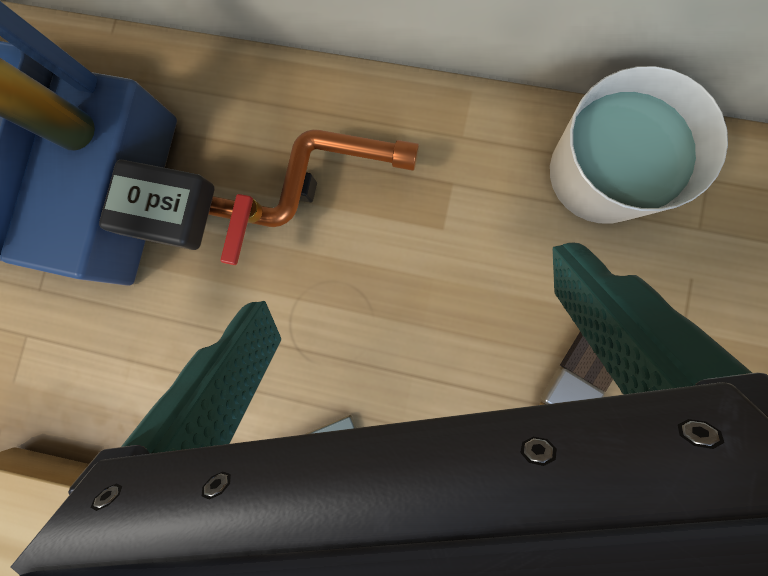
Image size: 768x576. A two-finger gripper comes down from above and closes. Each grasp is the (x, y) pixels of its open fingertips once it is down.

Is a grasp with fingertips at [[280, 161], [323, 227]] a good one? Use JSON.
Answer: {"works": true}

